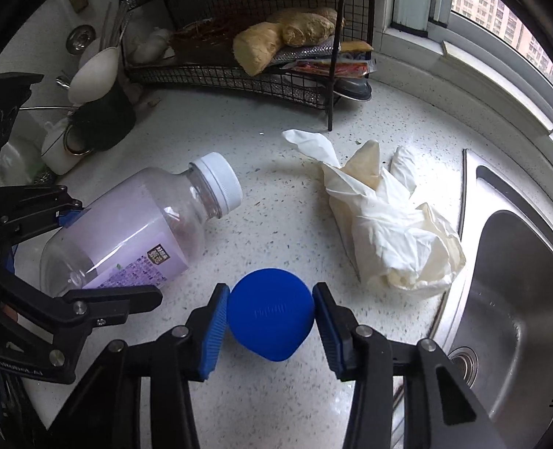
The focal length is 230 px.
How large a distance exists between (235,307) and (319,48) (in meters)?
0.226

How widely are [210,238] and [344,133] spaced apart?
0.168 meters

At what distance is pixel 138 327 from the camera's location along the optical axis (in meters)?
0.148

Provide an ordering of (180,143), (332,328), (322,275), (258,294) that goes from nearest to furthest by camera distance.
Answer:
(332,328)
(258,294)
(322,275)
(180,143)

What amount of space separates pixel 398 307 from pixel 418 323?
2.3 cm

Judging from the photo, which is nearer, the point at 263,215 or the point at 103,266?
the point at 103,266

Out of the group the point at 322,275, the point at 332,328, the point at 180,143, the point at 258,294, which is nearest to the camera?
the point at 332,328

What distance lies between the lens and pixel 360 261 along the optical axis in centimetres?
14.4

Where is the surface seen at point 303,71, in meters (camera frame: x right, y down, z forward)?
(0.027, -0.147, 0.181)

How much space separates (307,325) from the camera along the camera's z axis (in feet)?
0.324

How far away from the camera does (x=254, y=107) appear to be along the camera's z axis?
242 millimetres

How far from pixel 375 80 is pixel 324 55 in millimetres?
135

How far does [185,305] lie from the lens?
0.157 metres

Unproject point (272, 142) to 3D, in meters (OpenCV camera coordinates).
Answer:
(-0.004, -0.082, 0.216)

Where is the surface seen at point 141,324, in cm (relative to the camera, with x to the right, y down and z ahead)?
(-11.2, 8.2, 14.9)

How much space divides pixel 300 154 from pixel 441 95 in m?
0.262

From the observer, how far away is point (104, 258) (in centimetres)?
9.2

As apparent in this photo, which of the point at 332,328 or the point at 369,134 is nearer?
the point at 332,328

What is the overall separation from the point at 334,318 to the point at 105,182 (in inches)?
11.66

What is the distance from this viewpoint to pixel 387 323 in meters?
0.142

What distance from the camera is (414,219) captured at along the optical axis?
0.465 feet

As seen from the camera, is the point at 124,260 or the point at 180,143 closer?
the point at 124,260

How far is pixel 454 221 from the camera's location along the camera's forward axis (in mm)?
164
